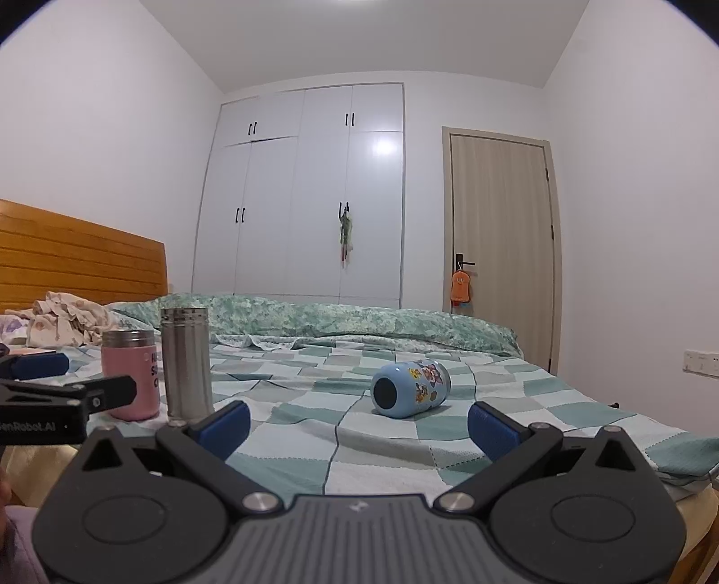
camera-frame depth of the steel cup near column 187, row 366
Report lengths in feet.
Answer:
~1.2 ft
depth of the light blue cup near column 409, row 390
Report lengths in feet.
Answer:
~1.5 ft
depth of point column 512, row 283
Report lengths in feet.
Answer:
~7.5 ft
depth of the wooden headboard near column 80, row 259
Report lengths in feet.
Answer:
~4.3 ft
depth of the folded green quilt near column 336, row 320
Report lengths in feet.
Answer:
~4.1 ft
